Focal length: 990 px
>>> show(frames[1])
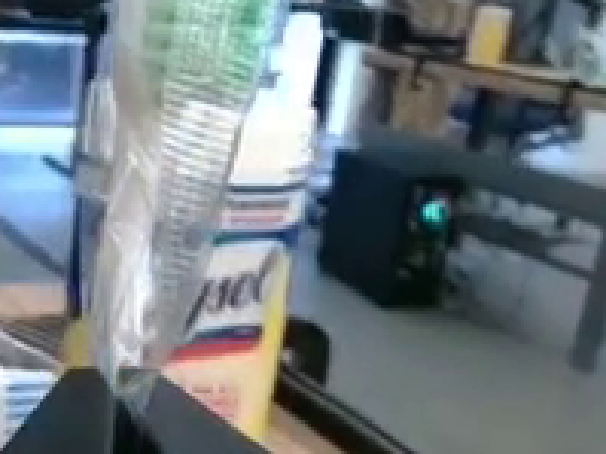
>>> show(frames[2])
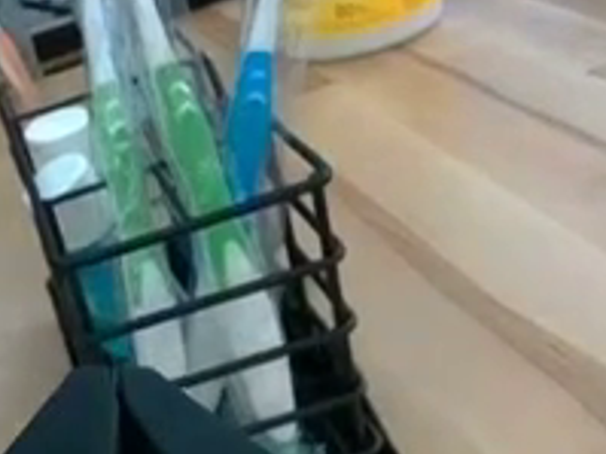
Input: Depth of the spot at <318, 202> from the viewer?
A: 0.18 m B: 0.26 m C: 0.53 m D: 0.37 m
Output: B
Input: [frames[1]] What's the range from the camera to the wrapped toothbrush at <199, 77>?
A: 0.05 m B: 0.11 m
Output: B
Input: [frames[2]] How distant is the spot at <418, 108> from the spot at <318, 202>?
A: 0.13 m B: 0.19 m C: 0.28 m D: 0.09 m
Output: C
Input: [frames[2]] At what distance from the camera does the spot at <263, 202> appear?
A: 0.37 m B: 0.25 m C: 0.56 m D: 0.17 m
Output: B
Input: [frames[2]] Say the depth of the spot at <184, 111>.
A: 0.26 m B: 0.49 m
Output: A
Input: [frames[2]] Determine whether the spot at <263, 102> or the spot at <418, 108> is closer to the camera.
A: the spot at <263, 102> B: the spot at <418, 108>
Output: A
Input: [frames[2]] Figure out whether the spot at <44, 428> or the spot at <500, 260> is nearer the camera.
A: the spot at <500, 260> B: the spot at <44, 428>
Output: B
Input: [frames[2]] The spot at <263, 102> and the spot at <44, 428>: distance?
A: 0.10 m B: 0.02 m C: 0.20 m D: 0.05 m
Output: C
